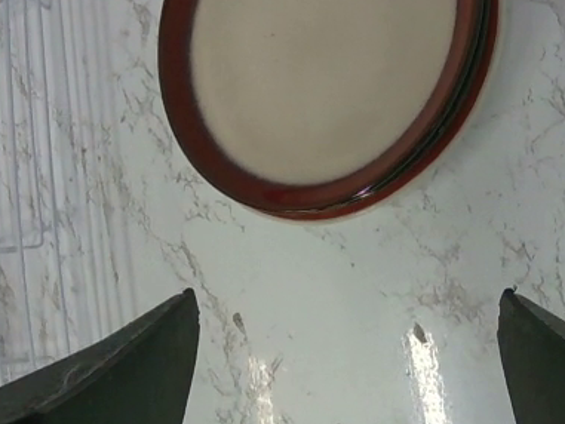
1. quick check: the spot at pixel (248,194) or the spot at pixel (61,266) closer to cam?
The spot at pixel (248,194)
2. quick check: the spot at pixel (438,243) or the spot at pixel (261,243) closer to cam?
The spot at pixel (438,243)
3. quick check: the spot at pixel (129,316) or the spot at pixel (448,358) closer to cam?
The spot at pixel (448,358)
